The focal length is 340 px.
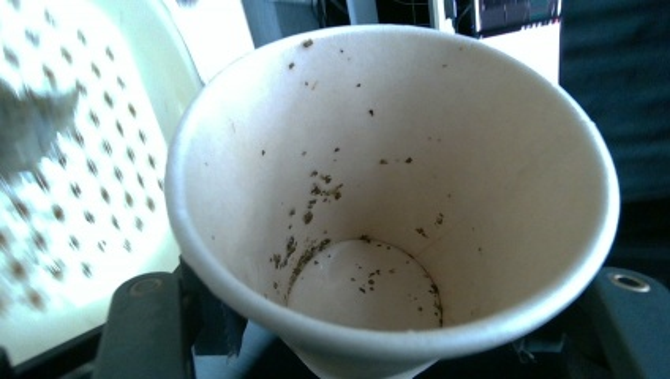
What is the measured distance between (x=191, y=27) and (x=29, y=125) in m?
0.241

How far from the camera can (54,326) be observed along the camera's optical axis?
0.125m

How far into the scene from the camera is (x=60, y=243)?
13.3 centimetres

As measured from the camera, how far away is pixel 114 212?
0.153 m

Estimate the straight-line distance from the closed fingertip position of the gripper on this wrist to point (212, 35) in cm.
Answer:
32.0

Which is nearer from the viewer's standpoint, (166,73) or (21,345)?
(21,345)

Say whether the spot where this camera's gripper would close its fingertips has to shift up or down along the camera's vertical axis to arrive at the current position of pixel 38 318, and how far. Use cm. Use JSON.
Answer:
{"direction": "down", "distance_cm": 3.9}

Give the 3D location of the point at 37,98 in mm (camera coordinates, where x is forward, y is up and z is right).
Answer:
(128, 34, -112)

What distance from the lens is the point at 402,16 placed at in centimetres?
177.6

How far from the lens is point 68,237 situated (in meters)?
0.136

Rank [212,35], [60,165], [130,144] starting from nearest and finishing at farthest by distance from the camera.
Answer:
1. [60,165]
2. [130,144]
3. [212,35]

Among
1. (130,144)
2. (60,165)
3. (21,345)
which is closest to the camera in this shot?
(21,345)

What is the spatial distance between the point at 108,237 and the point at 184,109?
0.069 metres

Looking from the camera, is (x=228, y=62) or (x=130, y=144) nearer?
(x=130, y=144)

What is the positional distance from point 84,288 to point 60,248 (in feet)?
0.060

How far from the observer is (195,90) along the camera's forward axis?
16.9cm

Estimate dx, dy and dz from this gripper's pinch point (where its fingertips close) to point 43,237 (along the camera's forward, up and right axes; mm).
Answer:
(16, -12, -118)

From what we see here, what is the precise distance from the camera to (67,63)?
0.450 ft

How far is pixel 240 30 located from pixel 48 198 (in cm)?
31.9

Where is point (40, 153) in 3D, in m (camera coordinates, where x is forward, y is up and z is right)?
(0.129, 0.013, -0.111)

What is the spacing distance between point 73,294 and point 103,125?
7.1cm

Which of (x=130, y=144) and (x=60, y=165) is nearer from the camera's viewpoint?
(x=60, y=165)

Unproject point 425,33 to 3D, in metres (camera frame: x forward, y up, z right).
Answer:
(0.088, 0.040, 0.024)

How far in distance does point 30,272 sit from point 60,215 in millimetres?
22

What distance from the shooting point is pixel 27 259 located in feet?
0.406

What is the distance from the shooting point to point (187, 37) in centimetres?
32.1
